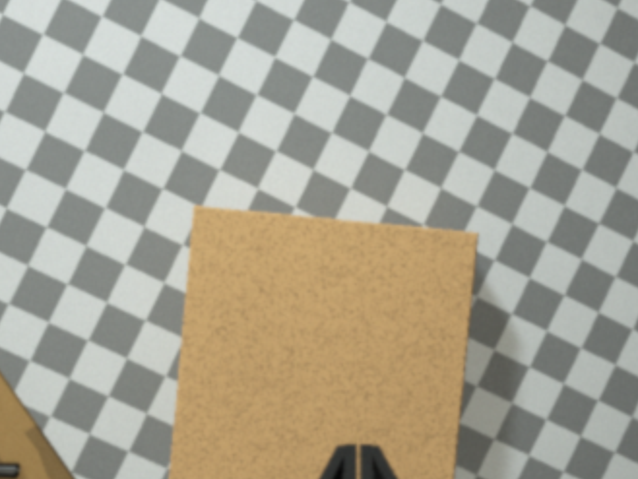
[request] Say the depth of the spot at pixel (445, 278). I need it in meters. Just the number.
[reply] 0.249
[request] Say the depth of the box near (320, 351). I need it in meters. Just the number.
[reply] 0.247
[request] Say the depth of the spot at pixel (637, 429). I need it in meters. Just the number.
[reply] 0.288
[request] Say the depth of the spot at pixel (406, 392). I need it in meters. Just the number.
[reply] 0.249
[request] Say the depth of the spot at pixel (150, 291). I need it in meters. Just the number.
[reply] 0.275
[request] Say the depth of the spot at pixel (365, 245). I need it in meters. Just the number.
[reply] 0.247
